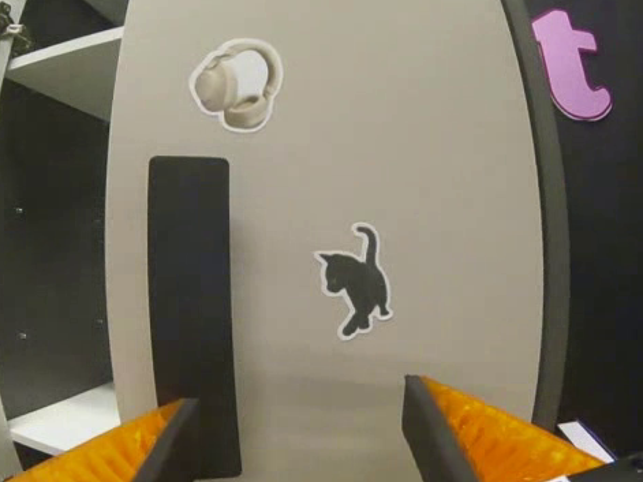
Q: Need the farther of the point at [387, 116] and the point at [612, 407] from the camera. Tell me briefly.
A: I'd go with the point at [612, 407].
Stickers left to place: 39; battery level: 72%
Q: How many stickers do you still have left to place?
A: I have 39 stickers left to place.
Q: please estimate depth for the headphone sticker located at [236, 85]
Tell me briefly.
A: Maybe 220 mm.
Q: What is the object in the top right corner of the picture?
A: A pink letter t
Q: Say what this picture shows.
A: It shows a flat beige-grey panel with a few decorations on it, seen from just behind a gripper with orange pads.
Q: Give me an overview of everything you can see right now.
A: I see a beige-grey panel with two stickers and a long black strip on it. To the left are white shelves against a dark background, and to the right is a dark surface with a pink letter t. Two gripper fingers with orange pads reach in from the bottom of the view.
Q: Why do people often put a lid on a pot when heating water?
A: A lid keeps the heat in, so the water boils faster.
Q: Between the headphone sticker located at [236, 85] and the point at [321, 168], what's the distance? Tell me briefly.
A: I'd say 71 mm.
